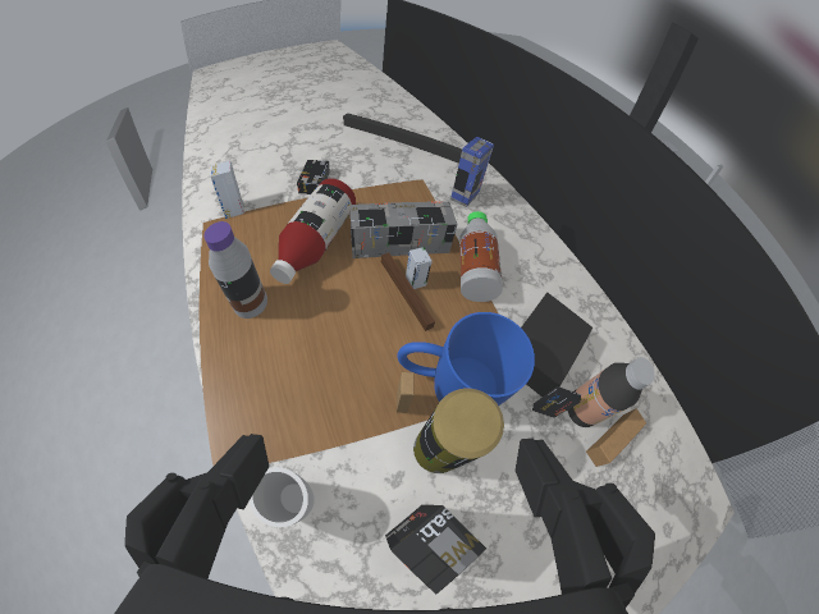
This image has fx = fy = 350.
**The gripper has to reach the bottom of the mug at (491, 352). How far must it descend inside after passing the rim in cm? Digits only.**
9.2

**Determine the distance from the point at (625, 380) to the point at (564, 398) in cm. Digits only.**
6.6

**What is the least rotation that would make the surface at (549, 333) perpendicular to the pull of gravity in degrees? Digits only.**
0

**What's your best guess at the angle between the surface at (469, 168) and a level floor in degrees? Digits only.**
90

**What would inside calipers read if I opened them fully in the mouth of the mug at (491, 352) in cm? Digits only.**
8.2

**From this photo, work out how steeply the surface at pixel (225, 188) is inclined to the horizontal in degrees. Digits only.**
90

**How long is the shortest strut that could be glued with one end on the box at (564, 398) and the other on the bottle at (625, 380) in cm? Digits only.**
1.7

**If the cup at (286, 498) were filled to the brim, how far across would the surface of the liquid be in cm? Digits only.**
4.4

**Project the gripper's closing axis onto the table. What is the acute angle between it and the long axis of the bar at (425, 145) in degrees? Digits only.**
27

